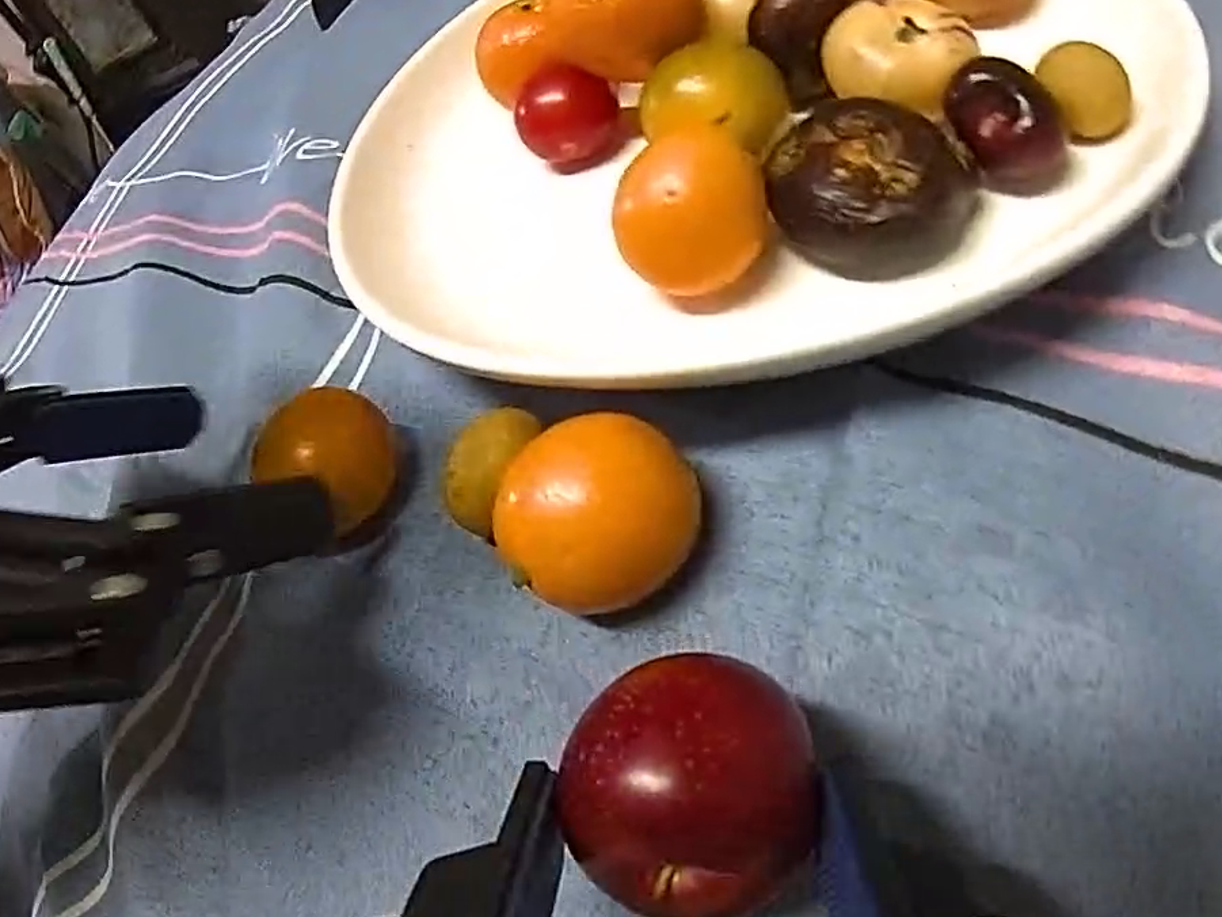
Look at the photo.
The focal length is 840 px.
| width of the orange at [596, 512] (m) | 0.04 |
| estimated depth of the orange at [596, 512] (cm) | 15 |
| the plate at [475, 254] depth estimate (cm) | 22 |
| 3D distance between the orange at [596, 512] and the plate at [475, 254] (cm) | 12 |
